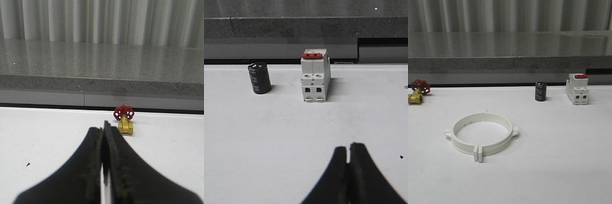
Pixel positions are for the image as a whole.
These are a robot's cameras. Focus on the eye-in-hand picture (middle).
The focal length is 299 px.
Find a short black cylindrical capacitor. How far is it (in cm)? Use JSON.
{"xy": [259, 77], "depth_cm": 48.2}
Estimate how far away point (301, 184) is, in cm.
32.7
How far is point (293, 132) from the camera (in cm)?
40.7
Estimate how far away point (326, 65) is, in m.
0.476
